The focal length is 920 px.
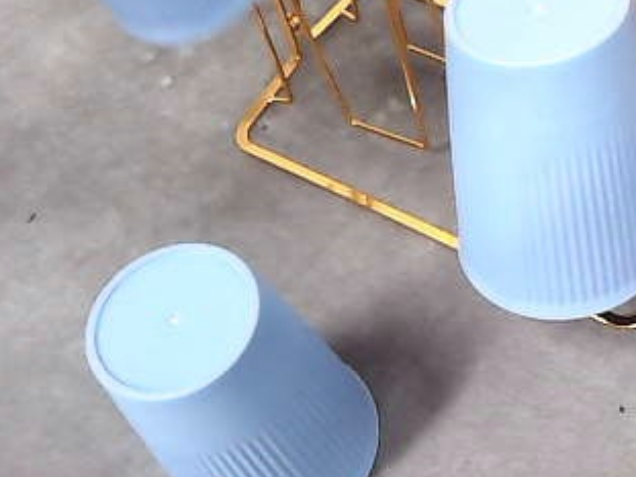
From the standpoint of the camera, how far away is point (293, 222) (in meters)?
0.442

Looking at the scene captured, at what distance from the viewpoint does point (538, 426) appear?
1.152ft

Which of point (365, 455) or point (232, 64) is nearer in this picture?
point (365, 455)

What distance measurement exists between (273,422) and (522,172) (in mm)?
115

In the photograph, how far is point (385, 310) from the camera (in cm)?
40.1

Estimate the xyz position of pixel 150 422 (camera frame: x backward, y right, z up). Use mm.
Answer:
(-298, -52, -58)

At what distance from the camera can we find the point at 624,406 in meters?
0.346

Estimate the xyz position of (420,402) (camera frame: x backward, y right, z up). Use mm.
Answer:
(-372, 41, -67)

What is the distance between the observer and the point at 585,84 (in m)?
0.267

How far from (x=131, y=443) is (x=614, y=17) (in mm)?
260

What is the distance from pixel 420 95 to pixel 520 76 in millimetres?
199

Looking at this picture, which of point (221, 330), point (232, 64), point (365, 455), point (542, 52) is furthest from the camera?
point (232, 64)

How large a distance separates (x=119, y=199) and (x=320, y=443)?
201 millimetres

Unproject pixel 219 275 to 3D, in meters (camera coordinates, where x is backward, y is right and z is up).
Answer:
(-0.300, -0.031, -0.012)

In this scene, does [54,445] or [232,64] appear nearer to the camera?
[54,445]

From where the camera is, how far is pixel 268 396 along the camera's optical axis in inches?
11.74

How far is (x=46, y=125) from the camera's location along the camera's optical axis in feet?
1.708

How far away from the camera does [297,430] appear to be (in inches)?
12.40

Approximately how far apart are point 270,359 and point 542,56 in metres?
0.125

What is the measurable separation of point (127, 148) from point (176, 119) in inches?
1.13

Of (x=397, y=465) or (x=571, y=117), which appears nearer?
(x=571, y=117)

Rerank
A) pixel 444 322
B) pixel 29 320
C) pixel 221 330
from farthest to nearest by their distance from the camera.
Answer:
pixel 29 320 → pixel 444 322 → pixel 221 330

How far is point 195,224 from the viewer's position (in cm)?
45.7
